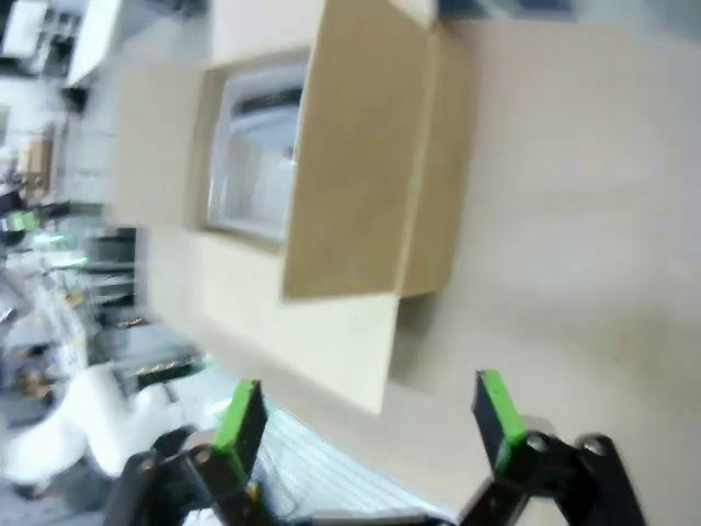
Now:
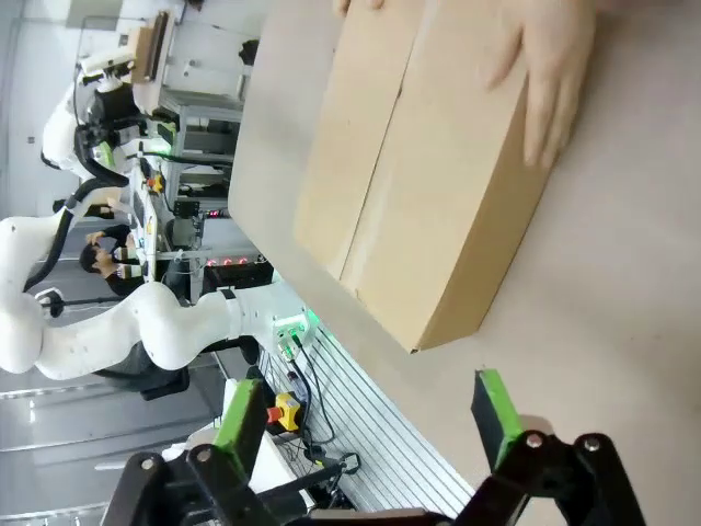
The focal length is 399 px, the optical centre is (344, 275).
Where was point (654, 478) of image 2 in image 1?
hidden
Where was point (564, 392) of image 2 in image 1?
hidden
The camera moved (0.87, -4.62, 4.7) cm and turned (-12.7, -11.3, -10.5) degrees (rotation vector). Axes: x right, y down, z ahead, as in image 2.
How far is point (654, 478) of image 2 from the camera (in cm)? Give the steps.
Same point in image 1: hidden, so can't triangulate
Depth: about 25.3 cm
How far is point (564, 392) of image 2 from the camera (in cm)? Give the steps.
Same point in image 1: hidden, so can't triangulate
Depth: about 35.0 cm
